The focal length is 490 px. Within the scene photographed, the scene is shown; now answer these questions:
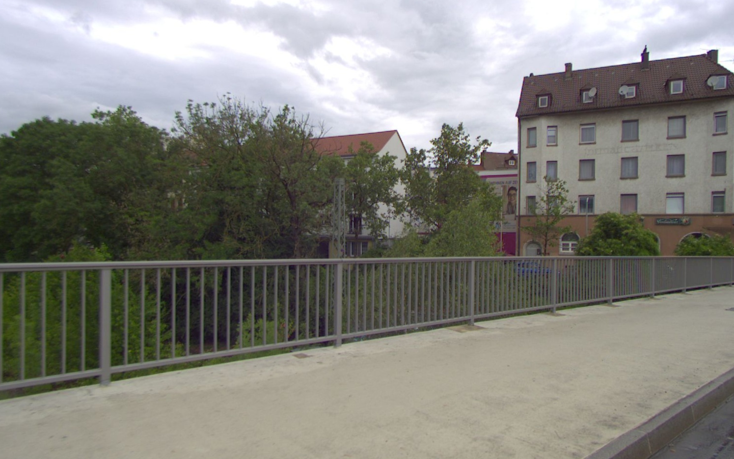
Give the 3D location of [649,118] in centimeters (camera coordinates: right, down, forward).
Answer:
(2416, -914, 4246)

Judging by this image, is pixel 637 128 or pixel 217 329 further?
pixel 637 128

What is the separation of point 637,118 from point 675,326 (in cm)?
4098

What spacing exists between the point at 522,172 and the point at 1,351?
44207mm

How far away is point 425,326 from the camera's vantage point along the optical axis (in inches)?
638

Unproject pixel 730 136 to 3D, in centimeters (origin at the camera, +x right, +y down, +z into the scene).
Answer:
(2901, -716, 3974)

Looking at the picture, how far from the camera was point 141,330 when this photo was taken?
1200 inches

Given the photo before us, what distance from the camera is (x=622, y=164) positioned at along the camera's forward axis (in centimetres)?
4331

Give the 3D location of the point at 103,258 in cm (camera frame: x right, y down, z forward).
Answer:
(-1845, 197, 3367)

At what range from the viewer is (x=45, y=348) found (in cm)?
2782

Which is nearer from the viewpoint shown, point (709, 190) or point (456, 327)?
point (456, 327)

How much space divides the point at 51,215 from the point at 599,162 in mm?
49037

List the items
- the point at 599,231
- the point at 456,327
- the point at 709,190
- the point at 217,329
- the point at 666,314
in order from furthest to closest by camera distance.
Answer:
the point at 709,190, the point at 217,329, the point at 599,231, the point at 456,327, the point at 666,314

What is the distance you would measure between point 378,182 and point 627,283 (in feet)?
91.9

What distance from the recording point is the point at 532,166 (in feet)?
156

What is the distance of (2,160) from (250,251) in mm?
31247

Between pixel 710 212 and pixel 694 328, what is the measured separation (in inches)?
1580

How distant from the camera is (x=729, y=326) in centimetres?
810

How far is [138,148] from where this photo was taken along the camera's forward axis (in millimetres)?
42753

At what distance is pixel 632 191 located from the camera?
43.0 metres

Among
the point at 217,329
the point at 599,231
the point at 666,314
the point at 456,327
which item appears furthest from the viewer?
the point at 217,329

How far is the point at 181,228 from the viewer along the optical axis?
36.4 m
